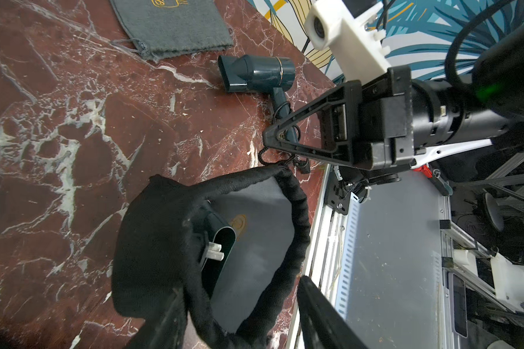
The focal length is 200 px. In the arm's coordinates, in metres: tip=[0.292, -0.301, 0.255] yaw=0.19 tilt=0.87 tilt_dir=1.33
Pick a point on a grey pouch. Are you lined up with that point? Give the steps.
Grey pouch: pixel (170, 27)
Spot straight below the gripper: (175, 252)
Gap right in the image ≈ -0.047 m
Gap up in the image ≈ 0.383 m
Image right, in the arm's axes = (cos(yaw), sin(yaw)) = (cos(0.19), sin(0.19)) = (0.982, 0.189)
Image up, in the arm's axes = (-sin(yaw), cos(yaw)) = (-0.189, 0.982)
Move = gap right × image right + gap up × image up = -0.047 × (0.982, 0.189) + 0.383 × (-0.189, 0.982) = (-0.119, 0.367) m
Target = tip + move = (0.292, -0.301) + (-0.119, 0.367) = (0.173, 0.066) m
Length of the move = √((-0.119)² + 0.367²) = 0.386 m
Lined up (within 0.02 m)? 0.386 ≥ 0.02, so no
